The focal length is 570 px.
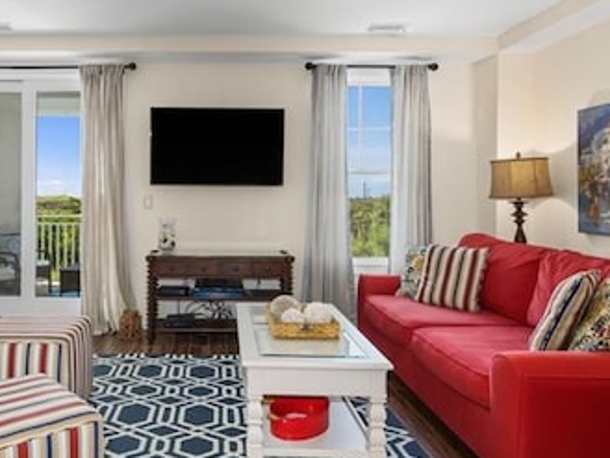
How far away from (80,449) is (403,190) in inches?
149

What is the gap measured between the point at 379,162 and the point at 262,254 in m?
1.37

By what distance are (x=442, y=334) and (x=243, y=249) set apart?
2122 mm

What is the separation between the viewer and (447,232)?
521cm

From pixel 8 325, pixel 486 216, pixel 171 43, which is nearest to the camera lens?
pixel 8 325

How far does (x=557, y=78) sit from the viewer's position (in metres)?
4.43

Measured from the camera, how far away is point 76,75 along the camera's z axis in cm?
471

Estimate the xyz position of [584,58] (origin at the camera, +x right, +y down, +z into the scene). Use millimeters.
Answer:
(1839, -1161, 4121)

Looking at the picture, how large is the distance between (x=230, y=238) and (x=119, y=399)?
2002 mm

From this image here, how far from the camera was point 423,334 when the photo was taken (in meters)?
3.23

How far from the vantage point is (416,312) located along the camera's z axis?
3.70 meters

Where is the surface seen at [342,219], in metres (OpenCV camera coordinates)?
(0.28, -0.09, 4.89)

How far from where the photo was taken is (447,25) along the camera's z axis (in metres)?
4.33

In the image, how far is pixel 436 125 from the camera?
16.9ft

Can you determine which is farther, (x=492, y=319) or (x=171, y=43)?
(x=171, y=43)

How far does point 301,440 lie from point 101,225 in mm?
2746

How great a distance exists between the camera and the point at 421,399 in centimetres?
330

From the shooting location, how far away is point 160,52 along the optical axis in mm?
4422

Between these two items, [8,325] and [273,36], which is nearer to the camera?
[8,325]

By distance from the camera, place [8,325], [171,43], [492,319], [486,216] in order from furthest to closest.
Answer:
[486,216] > [171,43] > [492,319] > [8,325]

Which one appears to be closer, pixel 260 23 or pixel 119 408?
pixel 119 408

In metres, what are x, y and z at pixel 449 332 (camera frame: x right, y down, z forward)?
(0.74, 0.54, 3.25)

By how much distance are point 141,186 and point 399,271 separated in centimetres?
233
